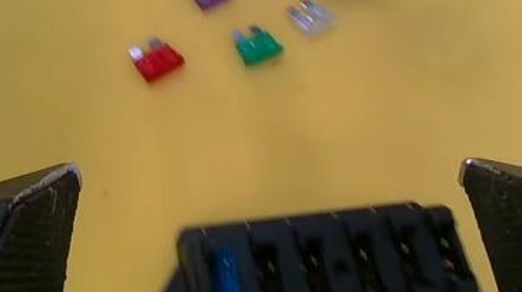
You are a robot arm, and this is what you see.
Scanning the image left to right, which of the red fuse at <159, 59> or the green fuse at <258, 47> would the arm reach last? -> The green fuse.
Does the red fuse at <159, 59> lie within pixel columns width / 2 to width? -> No.
